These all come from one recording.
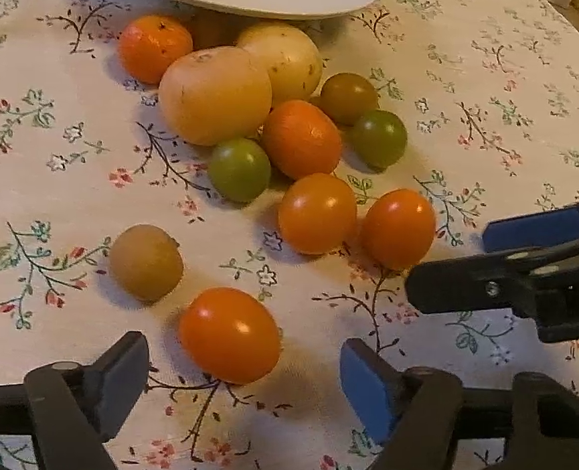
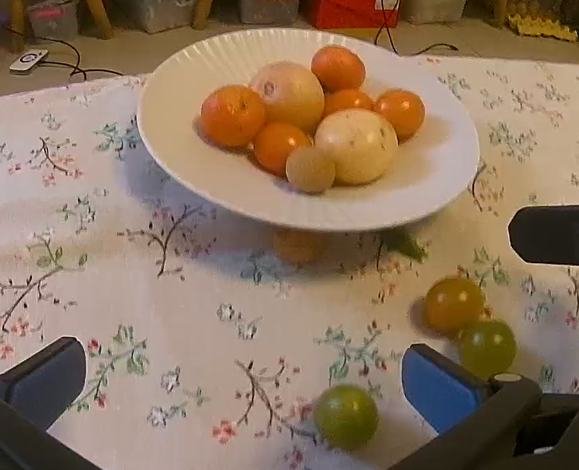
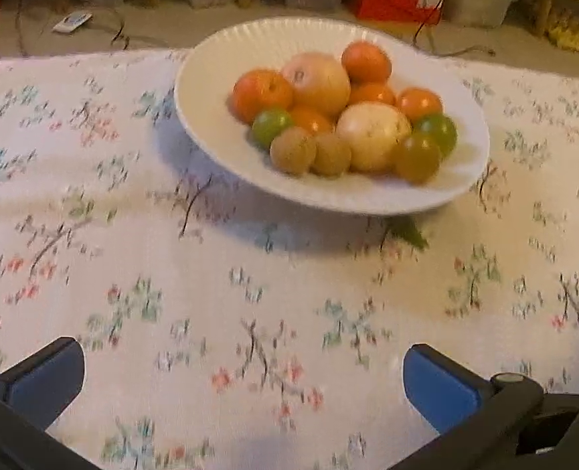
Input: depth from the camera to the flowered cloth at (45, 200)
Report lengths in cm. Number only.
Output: 27
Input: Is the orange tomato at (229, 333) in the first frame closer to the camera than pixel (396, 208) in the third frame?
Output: yes
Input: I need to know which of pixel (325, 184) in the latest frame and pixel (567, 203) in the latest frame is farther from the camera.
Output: pixel (567, 203) in the latest frame
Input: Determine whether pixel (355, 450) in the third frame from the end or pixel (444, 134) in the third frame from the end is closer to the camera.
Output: pixel (355, 450) in the third frame from the end
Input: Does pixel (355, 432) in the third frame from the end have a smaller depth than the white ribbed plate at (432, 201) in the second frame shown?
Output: yes
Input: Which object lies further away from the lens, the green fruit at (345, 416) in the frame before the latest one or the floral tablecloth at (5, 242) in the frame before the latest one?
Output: floral tablecloth
